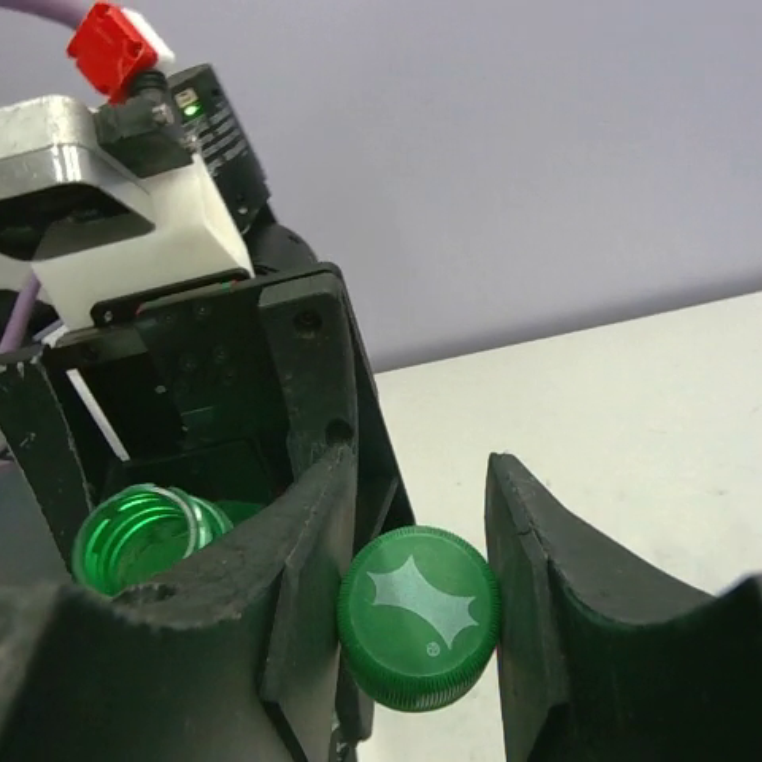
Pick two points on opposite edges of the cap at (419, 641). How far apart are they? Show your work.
Physical size ≈ 2.9 cm
Edges: (419, 527), (419, 710)
Size in the image = 710 - 527 = 183 px
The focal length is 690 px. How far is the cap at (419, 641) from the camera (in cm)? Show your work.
Distance = focal length × physical size / size in the image = 690 × 2.9 / 183 = 10.9 cm
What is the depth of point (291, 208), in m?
0.732
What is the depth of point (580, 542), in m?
0.094
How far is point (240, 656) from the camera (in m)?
0.064
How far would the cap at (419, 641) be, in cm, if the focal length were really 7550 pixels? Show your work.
Distance = focal length × physical size / size in the image = 7550 × 2.9 / 183 = 119.6 cm
